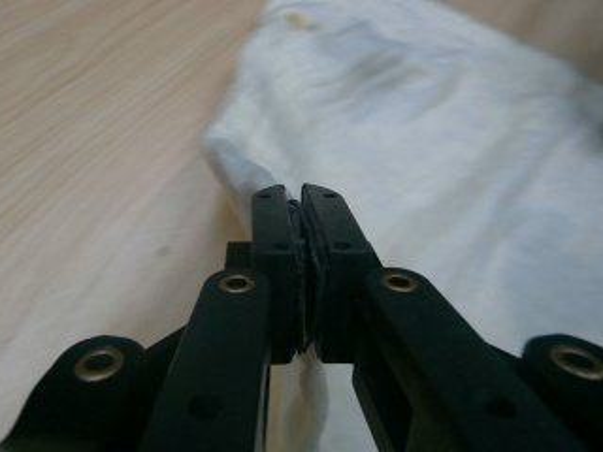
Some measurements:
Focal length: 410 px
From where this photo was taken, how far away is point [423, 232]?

0.187 m

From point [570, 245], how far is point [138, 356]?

0.203 m

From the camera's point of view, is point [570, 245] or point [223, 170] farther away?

Point [570, 245]

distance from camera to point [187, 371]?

0.054 m

